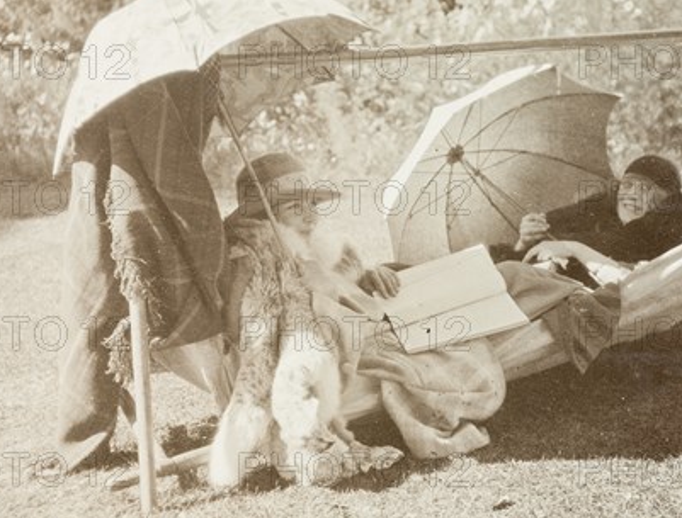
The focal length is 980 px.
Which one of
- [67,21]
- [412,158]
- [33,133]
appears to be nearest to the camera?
[412,158]

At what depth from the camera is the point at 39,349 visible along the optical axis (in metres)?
6.79

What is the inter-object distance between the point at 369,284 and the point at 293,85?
1157 millimetres

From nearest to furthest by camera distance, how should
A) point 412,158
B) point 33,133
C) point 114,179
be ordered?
point 114,179
point 412,158
point 33,133

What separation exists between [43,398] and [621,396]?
3.30 metres

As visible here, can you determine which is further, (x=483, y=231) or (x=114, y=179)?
(x=483, y=231)

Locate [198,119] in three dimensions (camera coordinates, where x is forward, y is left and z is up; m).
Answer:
(4.23, 0.60, 0.59)

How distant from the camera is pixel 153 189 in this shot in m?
4.08

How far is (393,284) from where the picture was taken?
5.02 meters

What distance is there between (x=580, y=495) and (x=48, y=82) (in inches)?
359

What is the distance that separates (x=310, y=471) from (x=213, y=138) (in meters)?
7.20

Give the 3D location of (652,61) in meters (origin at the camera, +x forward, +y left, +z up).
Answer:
(8.64, -2.78, 1.76)

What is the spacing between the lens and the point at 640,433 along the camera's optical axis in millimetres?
4532

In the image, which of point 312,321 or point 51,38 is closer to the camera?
point 312,321

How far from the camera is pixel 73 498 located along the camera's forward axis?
441cm

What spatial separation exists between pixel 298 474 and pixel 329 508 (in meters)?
0.25

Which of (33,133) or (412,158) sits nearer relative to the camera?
(412,158)

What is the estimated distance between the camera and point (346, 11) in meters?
3.99

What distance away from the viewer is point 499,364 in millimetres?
4757

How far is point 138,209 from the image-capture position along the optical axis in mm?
4036

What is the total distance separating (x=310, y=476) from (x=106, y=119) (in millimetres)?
1713

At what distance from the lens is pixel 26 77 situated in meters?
11.5

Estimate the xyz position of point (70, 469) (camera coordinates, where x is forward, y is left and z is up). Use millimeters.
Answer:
(4655, 1267, -992)
